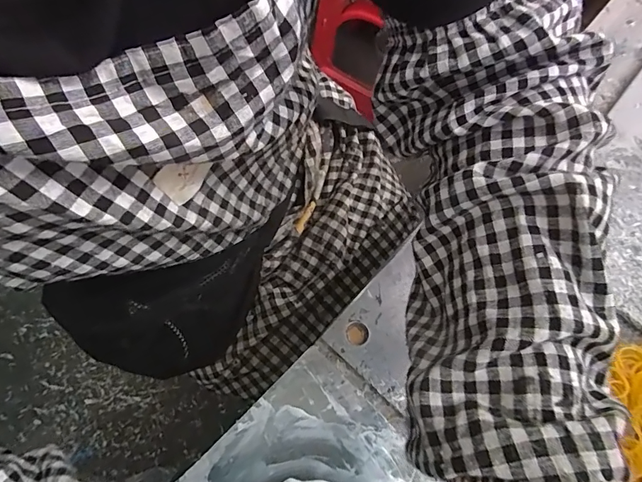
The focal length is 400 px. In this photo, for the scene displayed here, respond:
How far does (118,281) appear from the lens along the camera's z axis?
387mm

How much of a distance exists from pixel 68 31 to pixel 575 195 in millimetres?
225

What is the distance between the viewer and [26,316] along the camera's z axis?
1033 mm

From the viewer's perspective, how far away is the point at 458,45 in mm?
200

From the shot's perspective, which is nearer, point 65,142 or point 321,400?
point 65,142

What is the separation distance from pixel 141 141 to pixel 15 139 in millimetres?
47

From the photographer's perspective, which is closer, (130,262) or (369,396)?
(130,262)

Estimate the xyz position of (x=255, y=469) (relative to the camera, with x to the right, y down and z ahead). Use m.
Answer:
(-0.053, 0.187, 0.331)

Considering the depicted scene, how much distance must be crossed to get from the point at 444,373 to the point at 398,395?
0.613 feet

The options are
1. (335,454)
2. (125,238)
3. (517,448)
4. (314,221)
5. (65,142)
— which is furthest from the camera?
(314,221)

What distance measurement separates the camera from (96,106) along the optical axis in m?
0.180

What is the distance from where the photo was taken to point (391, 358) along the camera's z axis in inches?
14.16

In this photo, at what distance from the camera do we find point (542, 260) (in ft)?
0.576

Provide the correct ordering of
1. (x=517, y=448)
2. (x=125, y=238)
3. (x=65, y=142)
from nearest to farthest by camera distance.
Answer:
(x=517, y=448), (x=65, y=142), (x=125, y=238)

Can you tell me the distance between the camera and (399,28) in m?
0.226

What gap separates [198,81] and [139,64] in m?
0.026

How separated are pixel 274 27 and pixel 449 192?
4.56 inches

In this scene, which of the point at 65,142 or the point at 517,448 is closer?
the point at 517,448

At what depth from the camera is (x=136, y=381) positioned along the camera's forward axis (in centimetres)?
99.2

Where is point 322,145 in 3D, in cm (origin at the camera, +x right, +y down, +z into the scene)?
(0.2, -10.8, 44.8)

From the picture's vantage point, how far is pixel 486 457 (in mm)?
149

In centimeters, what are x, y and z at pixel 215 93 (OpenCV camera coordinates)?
(-5.3, -7.4, 20.1)

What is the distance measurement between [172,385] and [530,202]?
99.6 cm
